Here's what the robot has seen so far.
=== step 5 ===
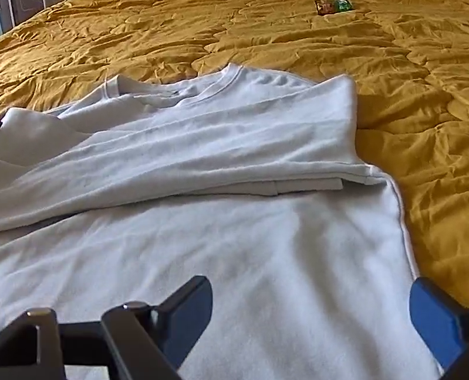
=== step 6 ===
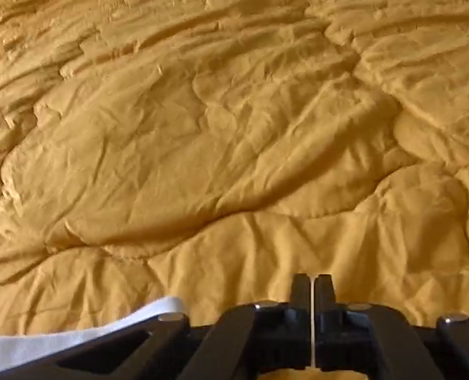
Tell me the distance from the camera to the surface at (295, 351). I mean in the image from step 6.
~9.1 cm.
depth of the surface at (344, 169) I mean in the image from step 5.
~32.5 cm.
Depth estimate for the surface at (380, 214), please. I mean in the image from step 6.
~22.2 cm.
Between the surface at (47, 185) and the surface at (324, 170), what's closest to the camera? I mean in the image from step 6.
The surface at (324, 170).
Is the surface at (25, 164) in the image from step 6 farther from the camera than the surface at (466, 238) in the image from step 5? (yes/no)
Yes.
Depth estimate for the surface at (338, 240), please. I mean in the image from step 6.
~22.1 cm.
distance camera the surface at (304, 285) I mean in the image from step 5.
~22.0 cm.
